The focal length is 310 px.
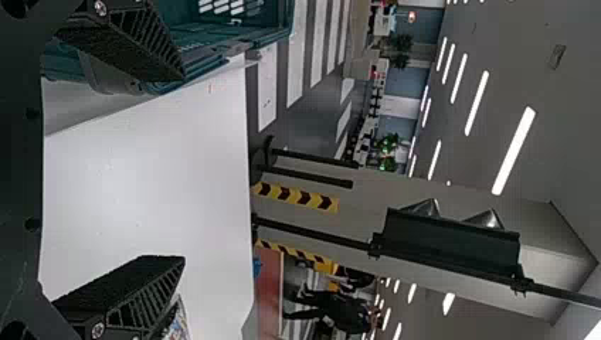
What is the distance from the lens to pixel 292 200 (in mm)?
2763

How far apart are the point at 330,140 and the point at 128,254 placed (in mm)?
6428

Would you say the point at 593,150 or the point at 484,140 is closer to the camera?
the point at 593,150

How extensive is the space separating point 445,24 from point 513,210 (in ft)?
38.071

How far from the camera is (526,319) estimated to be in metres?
2.812

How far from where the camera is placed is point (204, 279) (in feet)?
2.195

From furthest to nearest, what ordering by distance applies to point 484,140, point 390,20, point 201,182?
point 390,20 > point 484,140 > point 201,182

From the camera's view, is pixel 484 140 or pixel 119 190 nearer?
pixel 119 190

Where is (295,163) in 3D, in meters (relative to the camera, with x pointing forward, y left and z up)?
(3.389, 0.056, 0.055)

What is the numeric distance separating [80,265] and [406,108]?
15809 millimetres

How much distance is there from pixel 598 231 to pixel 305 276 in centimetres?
522.5

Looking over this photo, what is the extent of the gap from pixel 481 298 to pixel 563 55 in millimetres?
2631

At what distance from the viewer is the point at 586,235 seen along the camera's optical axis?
2.349m

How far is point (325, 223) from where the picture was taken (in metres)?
2.791

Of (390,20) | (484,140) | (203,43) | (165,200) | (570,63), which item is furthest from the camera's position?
(390,20)

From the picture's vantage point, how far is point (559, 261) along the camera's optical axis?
230.8cm

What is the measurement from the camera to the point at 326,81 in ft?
16.721

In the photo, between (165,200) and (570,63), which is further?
(570,63)

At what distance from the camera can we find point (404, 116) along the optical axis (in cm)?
1502.4

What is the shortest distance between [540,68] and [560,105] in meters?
0.832

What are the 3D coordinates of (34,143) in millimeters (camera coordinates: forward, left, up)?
(132, 116, 11)

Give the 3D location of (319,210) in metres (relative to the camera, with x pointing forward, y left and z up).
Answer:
(2.767, -0.171, -0.376)

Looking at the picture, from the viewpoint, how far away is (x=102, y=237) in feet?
1.273
